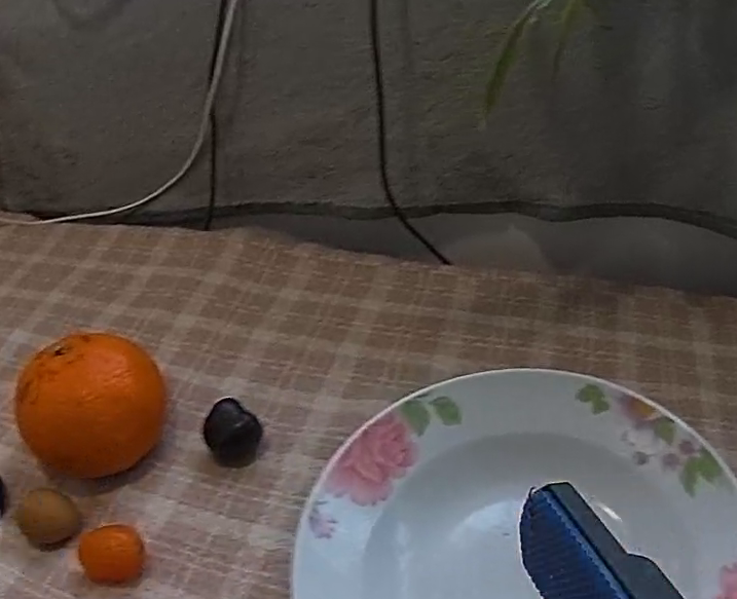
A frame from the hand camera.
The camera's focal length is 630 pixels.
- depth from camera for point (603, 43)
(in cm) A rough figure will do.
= 31
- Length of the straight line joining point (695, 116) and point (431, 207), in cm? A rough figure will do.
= 17
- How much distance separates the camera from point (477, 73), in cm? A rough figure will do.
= 34
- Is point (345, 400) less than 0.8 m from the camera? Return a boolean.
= true
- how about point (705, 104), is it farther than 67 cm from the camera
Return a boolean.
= false
